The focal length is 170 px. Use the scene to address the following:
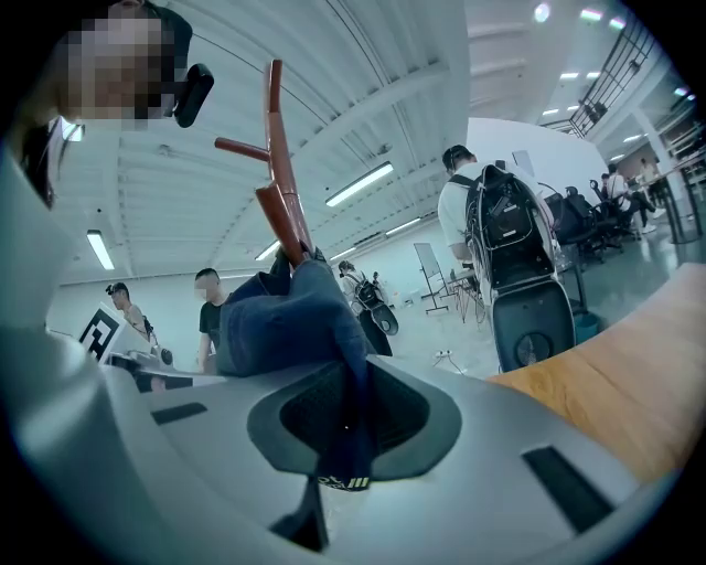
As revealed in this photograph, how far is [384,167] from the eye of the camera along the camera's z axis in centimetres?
216.4

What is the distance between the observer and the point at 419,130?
1.923m

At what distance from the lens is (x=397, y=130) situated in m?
1.877

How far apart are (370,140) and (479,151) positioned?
2002mm

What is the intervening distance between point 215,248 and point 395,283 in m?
6.067

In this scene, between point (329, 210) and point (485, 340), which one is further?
point (329, 210)

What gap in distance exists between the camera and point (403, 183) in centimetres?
323.2

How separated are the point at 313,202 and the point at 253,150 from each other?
330.0 cm

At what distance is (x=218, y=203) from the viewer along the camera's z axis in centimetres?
208.9

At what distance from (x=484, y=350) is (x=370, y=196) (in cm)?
362.3

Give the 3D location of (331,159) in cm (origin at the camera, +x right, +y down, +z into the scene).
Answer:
(-33.3, -177.9, 215.9)

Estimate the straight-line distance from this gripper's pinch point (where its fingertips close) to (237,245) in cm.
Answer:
449.1

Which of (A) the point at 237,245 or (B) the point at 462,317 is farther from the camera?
(A) the point at 237,245

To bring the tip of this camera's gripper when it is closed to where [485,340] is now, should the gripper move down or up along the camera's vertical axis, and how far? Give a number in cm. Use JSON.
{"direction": "down", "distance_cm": 79.3}

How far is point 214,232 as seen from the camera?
2.690 metres

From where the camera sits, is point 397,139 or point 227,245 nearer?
point 397,139

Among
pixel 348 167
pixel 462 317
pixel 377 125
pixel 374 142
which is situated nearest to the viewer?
pixel 377 125

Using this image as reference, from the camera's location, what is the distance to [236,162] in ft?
5.191

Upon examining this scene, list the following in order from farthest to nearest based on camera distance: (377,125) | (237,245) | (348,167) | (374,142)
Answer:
(237,245) > (348,167) > (374,142) > (377,125)

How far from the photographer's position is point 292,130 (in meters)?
1.484

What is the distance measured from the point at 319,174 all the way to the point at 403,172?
5.645ft

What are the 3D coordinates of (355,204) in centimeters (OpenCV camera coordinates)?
(4.4, -176.7, 376.3)

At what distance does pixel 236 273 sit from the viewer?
4.486m

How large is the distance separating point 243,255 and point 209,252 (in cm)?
96.9

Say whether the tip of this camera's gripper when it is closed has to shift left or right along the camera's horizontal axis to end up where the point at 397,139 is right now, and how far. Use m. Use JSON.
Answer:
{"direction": "right", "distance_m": 0.670}

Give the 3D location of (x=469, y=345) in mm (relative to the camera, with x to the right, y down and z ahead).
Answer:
(1603, 930, 1957)

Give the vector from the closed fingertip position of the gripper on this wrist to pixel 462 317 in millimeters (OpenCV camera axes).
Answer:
(2175, 708, 2833)
